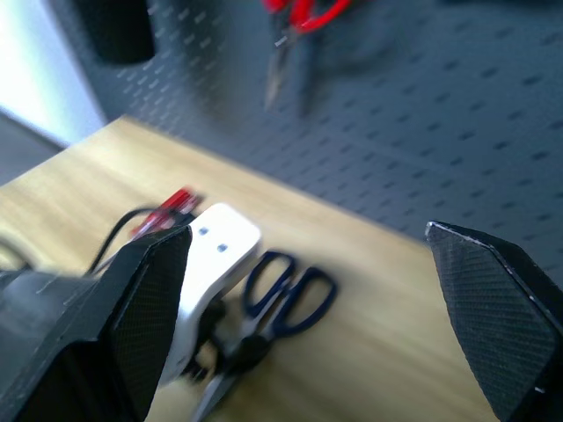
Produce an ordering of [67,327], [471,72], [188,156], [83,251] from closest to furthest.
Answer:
[67,327] < [471,72] < [83,251] < [188,156]

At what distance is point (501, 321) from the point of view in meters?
0.070

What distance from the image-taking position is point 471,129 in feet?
0.923

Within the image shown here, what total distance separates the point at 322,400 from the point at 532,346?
0.252 metres

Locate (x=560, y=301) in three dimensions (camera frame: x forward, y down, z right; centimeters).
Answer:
(6.3, 1.7, 5.2)

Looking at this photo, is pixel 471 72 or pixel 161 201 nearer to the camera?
pixel 471 72

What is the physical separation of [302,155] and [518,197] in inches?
8.89

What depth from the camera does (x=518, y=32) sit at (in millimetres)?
222

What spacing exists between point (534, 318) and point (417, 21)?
0.251 metres

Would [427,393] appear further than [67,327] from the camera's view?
Yes

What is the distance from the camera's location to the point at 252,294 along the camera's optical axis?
0.354 metres

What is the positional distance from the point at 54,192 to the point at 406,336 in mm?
482

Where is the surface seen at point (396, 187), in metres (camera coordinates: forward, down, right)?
(0.371, -0.023, 0.129)

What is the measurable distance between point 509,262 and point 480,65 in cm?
23.1

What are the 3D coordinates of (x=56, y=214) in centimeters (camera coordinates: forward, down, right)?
(45.5, 0.8, -28.6)

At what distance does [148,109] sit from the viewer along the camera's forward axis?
1.891 feet

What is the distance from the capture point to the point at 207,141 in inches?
21.04

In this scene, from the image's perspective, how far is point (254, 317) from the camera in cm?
32.7

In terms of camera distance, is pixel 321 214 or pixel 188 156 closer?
pixel 321 214

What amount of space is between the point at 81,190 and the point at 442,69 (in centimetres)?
46.3

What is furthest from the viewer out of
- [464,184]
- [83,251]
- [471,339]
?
[83,251]

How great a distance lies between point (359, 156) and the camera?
1.218ft

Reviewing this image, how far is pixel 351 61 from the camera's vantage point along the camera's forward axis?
298 millimetres
